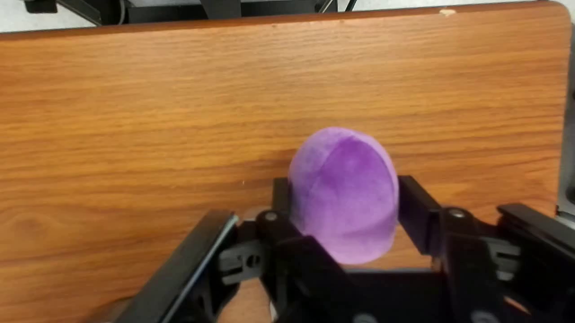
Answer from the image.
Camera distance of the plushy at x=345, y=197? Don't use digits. fourteen centimetres
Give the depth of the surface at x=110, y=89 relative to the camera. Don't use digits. twenty-one centimetres
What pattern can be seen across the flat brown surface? Streaky wood grain
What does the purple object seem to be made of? It seems to be made of soft, plush fabric.
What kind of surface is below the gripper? Below the gripper is a brown wooden tabletop.
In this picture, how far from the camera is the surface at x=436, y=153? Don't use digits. twenty-four centimetres
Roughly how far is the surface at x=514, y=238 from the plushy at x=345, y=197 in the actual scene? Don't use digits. six centimetres
